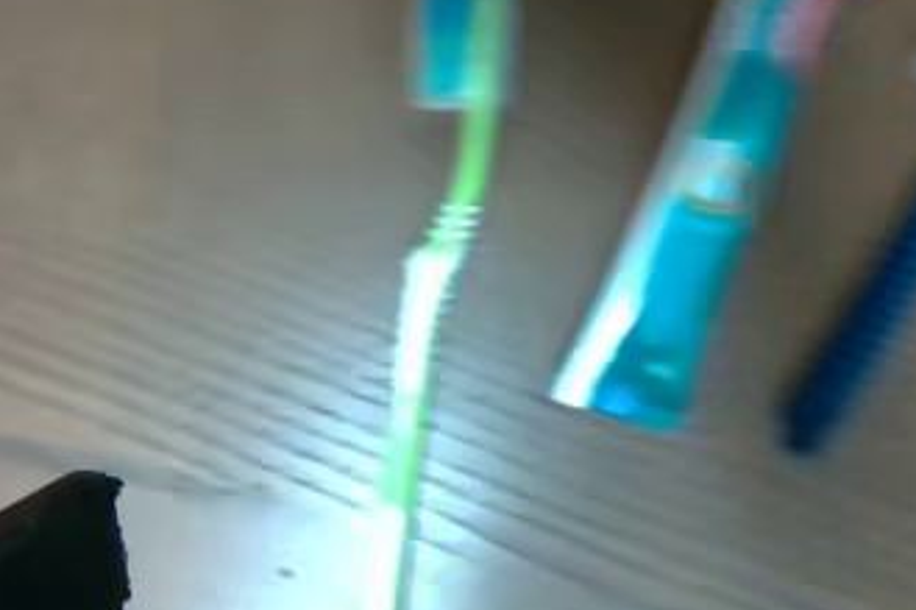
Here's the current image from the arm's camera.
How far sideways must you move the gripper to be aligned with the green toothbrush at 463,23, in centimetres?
Left 1.8 centimetres
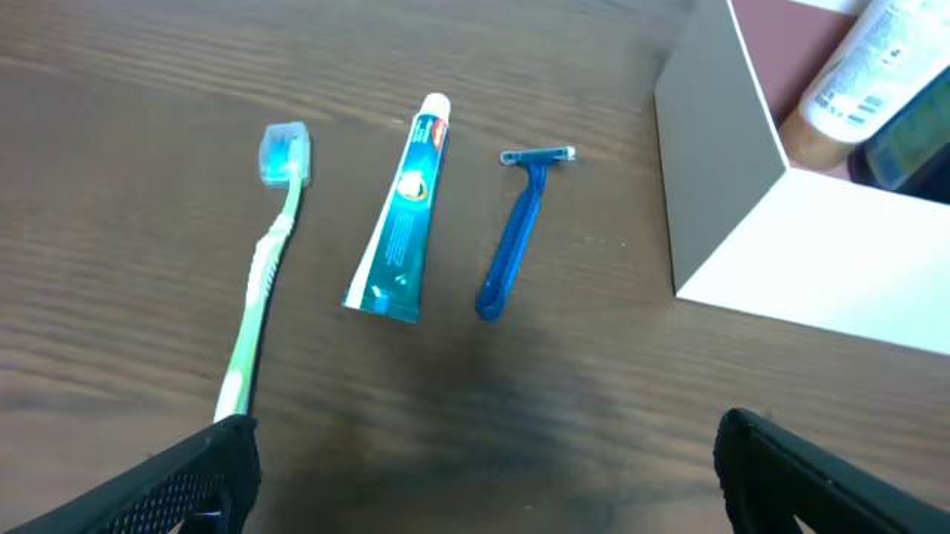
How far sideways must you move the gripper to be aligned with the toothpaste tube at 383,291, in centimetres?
Left 4.2 centimetres
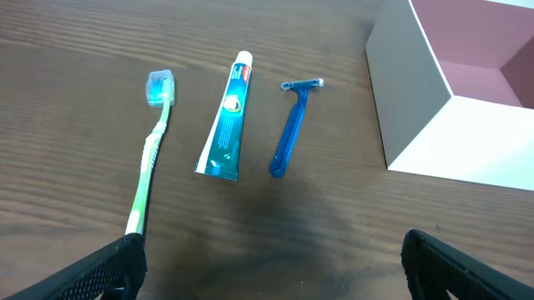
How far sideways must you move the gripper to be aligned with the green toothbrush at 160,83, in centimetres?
Left 10.2 centimetres
